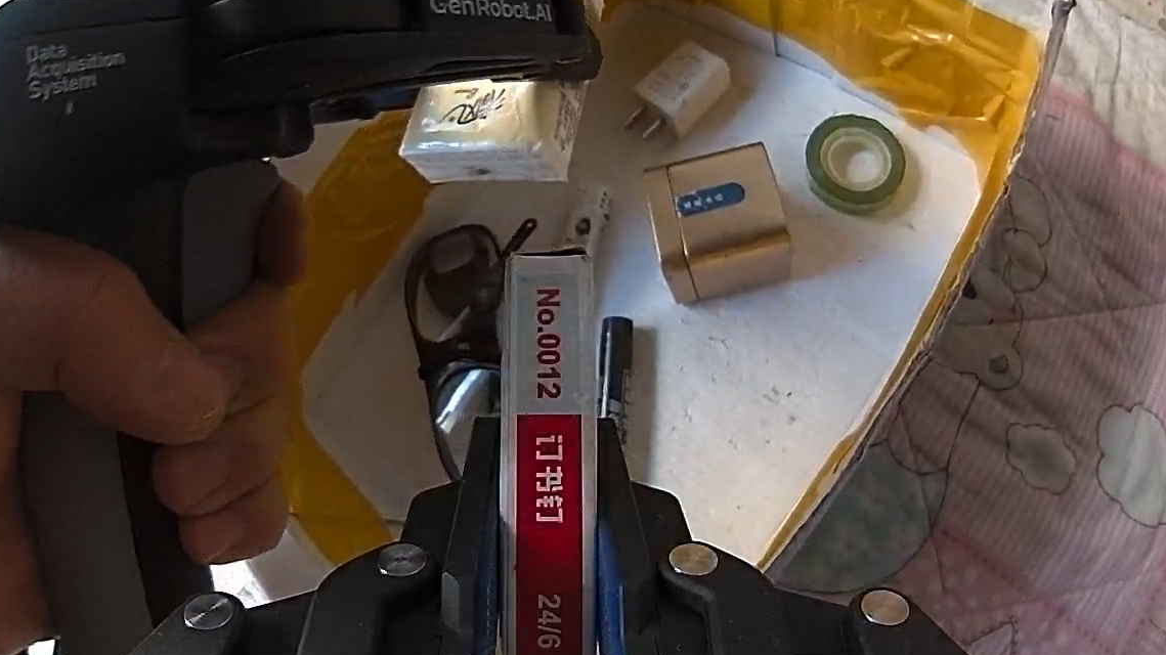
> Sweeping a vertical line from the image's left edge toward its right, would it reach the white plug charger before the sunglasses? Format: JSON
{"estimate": "no"}
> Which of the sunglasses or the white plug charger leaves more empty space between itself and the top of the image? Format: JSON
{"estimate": "the sunglasses"}
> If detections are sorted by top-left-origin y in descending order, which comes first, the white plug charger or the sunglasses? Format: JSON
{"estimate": "the sunglasses"}
